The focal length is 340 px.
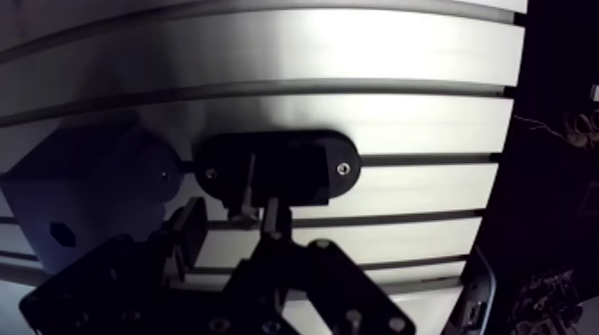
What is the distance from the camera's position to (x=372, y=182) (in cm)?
22.7

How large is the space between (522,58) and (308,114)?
4.365 feet

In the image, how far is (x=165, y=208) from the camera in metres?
0.237

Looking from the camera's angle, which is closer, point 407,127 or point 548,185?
point 407,127

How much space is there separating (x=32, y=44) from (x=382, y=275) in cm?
33.0

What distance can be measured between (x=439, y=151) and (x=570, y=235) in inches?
84.85

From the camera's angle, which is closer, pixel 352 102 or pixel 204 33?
pixel 204 33

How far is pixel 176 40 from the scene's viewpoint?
0.574 ft

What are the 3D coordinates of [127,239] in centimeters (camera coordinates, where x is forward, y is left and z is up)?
(12.9, 7.0, -2.6)

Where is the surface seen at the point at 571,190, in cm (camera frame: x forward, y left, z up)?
(143.0, -152.0, -7.3)

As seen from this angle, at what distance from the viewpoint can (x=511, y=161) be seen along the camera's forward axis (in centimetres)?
133.6

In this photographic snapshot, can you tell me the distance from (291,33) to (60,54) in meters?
0.151

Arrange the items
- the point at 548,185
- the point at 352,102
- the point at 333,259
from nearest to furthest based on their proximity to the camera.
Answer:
the point at 333,259, the point at 352,102, the point at 548,185

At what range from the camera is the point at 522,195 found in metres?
1.437

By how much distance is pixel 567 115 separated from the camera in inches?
45.84

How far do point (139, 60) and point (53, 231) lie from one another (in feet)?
0.373

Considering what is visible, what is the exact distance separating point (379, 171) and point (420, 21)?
0.101 meters

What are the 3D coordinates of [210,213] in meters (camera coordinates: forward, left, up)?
(0.239, 0.061, -0.026)

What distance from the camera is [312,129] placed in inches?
8.12

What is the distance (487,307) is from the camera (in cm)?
28.2

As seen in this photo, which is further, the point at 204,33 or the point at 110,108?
the point at 110,108

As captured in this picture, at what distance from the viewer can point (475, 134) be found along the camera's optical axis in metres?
0.207

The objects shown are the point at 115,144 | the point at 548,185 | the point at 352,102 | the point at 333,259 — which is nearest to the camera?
the point at 333,259
